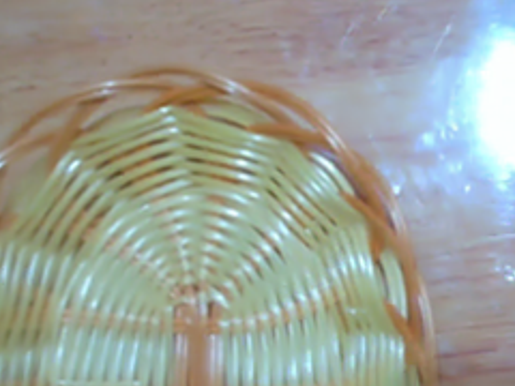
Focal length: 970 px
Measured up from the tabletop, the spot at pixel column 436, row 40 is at 0.0 inches.
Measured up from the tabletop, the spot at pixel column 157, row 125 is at 1.1 inches.
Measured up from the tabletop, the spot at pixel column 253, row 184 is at 0.7 inches.
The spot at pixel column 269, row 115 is 1.4 inches above the tabletop.
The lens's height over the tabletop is 11.1 inches.
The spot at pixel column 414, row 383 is 0.9 inches above the tabletop.
